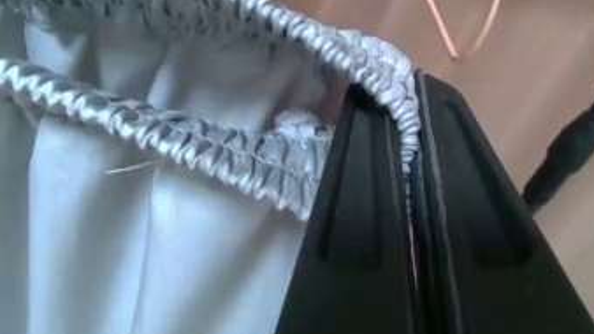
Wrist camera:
Prompt: Find the depth of point (x=577, y=30). [cm] Digits only.
Response: 71.1

Prompt: In this picture, how far from the camera is point (x=496, y=87)? [cm] Digits only.
Response: 78.3

Prompt: What distance separates point (x=496, y=87) from point (x=369, y=23)? [cm] Digits only.
Response: 20.3

Prompt: Could you check if point (x=536, y=104) is closer to the camera than 110 cm? Return a boolean.
Response: True

Prompt: I want to know how far point (x=536, y=104) is from point (x=577, y=30). [cm] Digits only.
Response: 12.2

Prompt: Guess how far point (x=369, y=23) is from the lens. [cm] Digits only.
Response: 78.7

Prompt: Find the distance between point (x=584, y=48) and the camera. [cm] Digits only.
Response: 72.2

